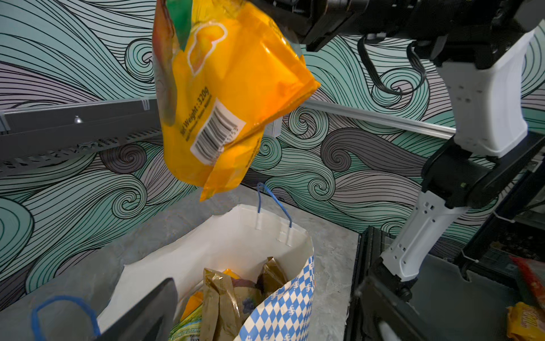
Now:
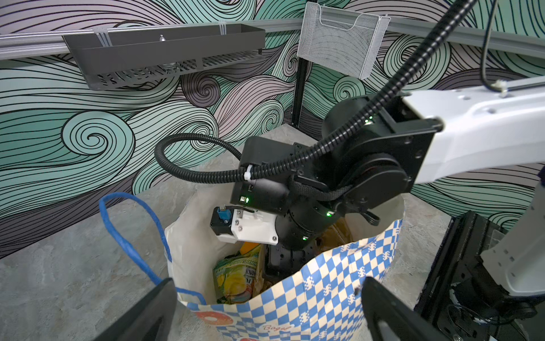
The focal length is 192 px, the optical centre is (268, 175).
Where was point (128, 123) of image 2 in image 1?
[24, 204]
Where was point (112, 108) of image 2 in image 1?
[4, 190]
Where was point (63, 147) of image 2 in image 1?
out of view
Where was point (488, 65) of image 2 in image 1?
[350, 126]
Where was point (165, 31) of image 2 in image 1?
[80, 110]
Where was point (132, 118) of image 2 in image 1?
[31, 198]
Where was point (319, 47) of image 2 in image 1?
hidden
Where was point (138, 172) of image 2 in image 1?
[36, 261]
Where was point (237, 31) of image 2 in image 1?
hidden
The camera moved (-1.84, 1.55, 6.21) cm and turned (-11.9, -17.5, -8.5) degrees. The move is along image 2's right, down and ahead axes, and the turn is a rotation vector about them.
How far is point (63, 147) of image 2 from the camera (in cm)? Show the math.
Same point in image 1: out of view, so can't triangulate
Depth by eye ≈ 45.8 cm
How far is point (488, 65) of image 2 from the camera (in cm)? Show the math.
Same point in image 1: (350, 126)
Lens distortion: small, but non-square pixels can throw off triangulation
Depth by eye ≈ 46.2 cm
